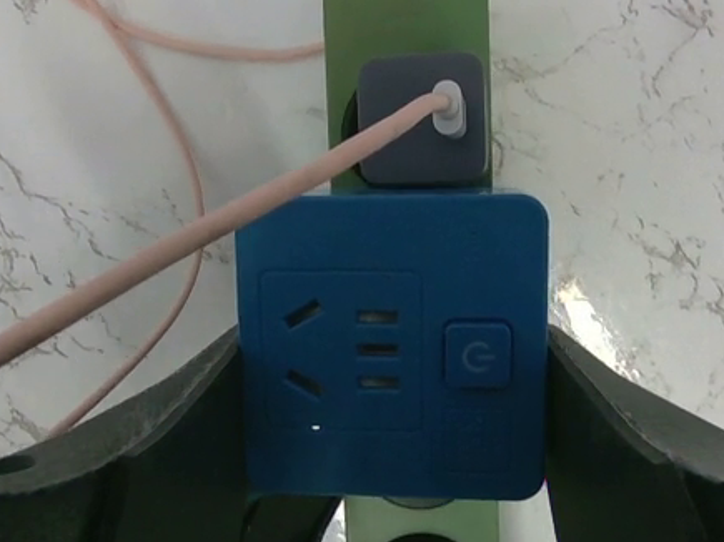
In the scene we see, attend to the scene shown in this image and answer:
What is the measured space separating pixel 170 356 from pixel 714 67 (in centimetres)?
20.2

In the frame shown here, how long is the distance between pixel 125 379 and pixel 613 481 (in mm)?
187

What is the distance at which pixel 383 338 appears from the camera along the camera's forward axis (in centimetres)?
12.1

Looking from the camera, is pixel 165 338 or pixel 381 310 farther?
pixel 165 338

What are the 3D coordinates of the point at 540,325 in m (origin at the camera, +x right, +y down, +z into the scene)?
(0.033, 0.010, 0.117)

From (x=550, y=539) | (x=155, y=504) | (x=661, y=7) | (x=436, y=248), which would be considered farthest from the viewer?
(x=550, y=539)

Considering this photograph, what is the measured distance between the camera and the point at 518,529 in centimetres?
21.7

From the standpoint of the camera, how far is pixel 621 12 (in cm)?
19.6

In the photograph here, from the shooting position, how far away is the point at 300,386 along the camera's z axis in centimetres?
12.6

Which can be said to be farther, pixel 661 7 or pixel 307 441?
pixel 661 7

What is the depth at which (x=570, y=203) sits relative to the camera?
20.4cm

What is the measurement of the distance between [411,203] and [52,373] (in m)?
0.176

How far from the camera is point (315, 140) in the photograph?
21.5cm

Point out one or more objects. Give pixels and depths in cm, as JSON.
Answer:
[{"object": "blue cube plug", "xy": [391, 341], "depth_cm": 12.1}, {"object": "grey charger", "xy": [421, 118], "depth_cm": 13.4}, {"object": "socket", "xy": [408, 0], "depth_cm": 17.3}]

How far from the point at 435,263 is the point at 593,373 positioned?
0.033 meters

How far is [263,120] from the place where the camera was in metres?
0.217

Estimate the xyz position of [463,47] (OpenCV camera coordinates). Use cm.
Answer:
(2.7, -6.0, 17.1)

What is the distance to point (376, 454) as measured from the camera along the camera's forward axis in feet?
0.409
